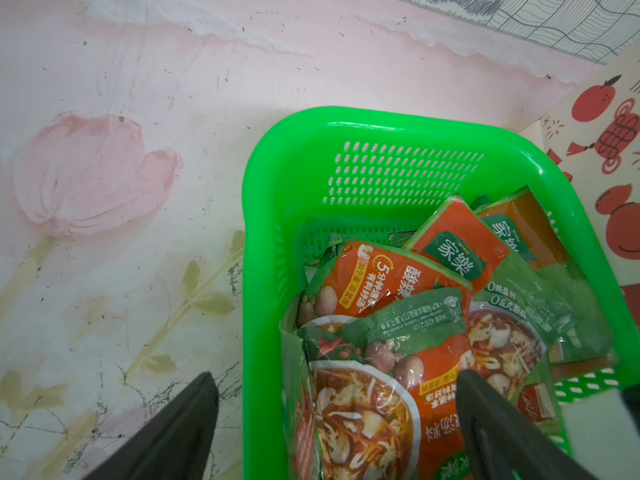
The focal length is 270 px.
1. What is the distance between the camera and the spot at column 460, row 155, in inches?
Approximately 8.5 inches
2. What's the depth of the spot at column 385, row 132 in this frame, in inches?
Approximately 7.5 inches
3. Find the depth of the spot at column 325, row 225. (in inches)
Approximately 10.0 inches
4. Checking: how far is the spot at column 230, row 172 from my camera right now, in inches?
Approximately 10.1 inches
